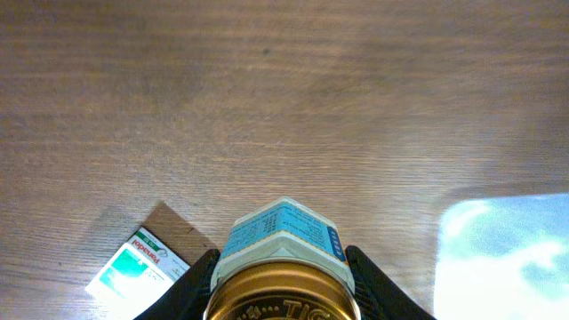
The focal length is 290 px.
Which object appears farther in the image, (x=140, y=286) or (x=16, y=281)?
(x=16, y=281)

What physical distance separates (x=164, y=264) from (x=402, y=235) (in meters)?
0.169

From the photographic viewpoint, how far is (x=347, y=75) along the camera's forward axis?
17.9cm

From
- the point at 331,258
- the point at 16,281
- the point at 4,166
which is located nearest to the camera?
the point at 331,258

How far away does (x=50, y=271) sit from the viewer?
22.7 centimetres

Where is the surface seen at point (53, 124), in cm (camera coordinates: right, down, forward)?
(-16.0, -2.5, 19.6)

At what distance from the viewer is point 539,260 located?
8.03 inches

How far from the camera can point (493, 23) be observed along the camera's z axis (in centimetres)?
16.8

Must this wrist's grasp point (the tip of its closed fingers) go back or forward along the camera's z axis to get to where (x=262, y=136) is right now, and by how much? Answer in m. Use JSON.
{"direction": "forward", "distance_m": 0.096}

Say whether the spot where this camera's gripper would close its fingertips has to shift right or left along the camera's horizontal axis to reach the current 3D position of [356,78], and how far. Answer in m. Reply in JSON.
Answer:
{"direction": "right", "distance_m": 0.044}

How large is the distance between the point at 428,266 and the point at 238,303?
0.622 feet

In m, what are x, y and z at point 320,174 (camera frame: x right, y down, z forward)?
(0.023, 0.009, 0.196)

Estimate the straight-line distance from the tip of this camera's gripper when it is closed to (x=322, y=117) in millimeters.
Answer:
113

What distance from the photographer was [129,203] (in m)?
0.208

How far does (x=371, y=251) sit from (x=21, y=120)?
0.261m

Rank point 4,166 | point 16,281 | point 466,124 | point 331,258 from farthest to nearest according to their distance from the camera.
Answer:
point 16,281 → point 4,166 → point 466,124 → point 331,258

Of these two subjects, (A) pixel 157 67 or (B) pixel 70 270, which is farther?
(B) pixel 70 270

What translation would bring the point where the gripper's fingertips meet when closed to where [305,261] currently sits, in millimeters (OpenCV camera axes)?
(6, -7, -20)

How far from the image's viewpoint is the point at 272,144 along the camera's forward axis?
19.2 cm

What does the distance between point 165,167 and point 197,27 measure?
0.311 ft

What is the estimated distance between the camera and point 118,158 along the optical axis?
20.0 centimetres

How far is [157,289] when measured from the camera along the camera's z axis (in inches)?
7.62

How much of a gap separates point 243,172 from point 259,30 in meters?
0.091

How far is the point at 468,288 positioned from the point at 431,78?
0.513ft

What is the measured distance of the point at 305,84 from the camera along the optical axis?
0.182 metres

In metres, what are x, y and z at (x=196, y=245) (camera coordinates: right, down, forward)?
(-0.067, 0.063, 0.215)

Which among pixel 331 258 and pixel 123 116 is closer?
pixel 331 258
